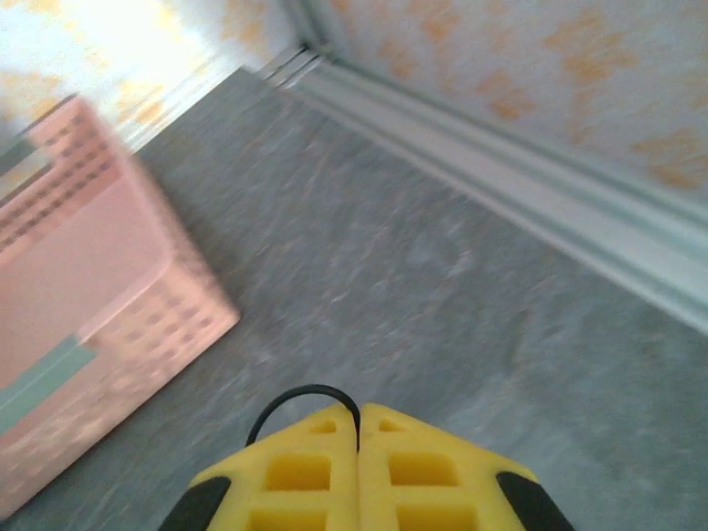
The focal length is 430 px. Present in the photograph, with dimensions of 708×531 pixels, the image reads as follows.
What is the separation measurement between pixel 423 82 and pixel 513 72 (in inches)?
4.76

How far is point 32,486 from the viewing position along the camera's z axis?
0.264m

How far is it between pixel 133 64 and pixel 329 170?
0.848 ft

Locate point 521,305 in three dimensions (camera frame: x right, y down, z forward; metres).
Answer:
(0.088, 0.024, 0.232)

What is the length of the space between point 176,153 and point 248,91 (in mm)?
101

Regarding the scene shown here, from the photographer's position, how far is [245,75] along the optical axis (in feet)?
1.584

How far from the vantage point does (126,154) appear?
0.321 metres

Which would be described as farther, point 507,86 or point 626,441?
point 507,86

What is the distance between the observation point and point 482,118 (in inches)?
14.04

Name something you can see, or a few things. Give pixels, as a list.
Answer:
- black cable [297,392]

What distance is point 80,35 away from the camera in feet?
1.311

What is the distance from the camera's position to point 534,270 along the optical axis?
24.0 centimetres

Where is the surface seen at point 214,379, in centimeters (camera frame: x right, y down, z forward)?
(-9.3, 7.6, 27.8)

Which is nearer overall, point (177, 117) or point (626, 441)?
point (626, 441)

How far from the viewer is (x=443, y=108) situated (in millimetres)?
376

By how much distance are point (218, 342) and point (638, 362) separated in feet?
0.800

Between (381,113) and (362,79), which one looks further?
(362,79)

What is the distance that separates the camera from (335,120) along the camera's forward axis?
15.04 inches
